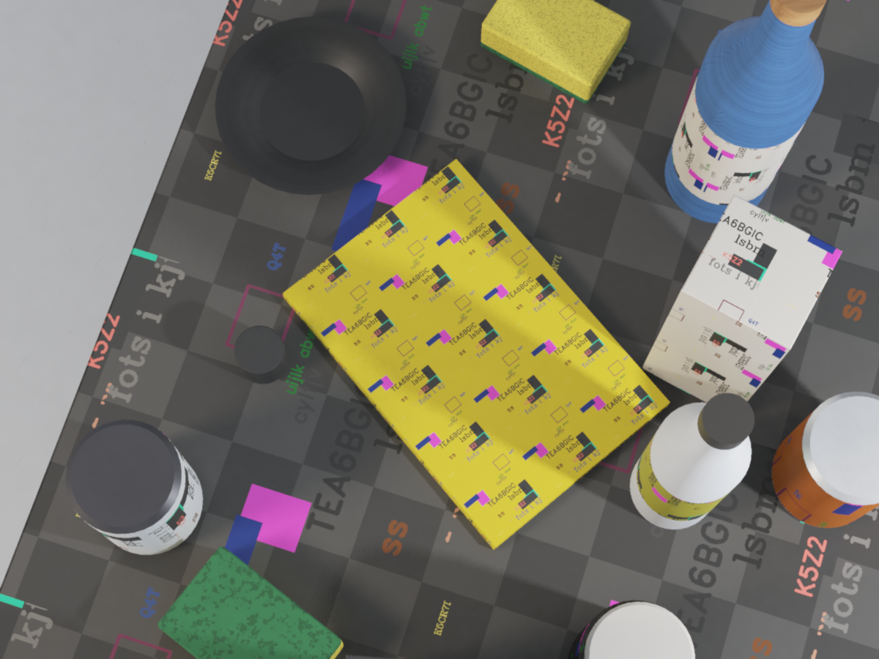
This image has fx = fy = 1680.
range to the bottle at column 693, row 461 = 1011 millimetres
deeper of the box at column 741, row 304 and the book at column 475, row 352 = the book
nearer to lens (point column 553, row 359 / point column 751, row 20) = point column 751, row 20
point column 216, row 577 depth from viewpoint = 1129 millimetres
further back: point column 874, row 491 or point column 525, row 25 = point column 525, row 25
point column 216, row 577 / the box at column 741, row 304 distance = 396 millimetres
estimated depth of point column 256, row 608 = 1124 millimetres
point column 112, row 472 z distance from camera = 1070 millimetres
